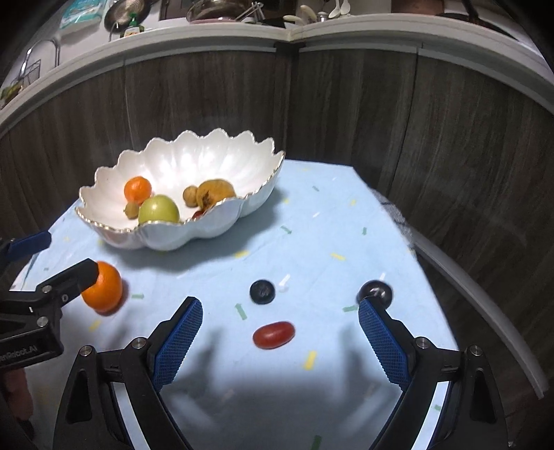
Operator: Estimate the distance from the camera to the surface at (400, 132). Report lengths in millimeters.
Robot: about 293 mm
Operator: Camera distance of the surface at (151, 251)? Report lengths in millimeters.
Robot: about 207 mm
Operator: Give me the depth of the surface at (416, 142). Report lengths in millimeters.
Robot: about 276 mm
Operator: I'd like the distance from the camera to the surface at (368, 163). Report lengths in millimeters.
Robot: about 386 mm
Operator: distance camera the surface at (439, 276)
Report lengths in millimeters.
Robot: about 306 mm
Operator: From where the camera is, is the surface at (244, 293) the more distant one compared to the surface at (352, 330)?
Robot: yep
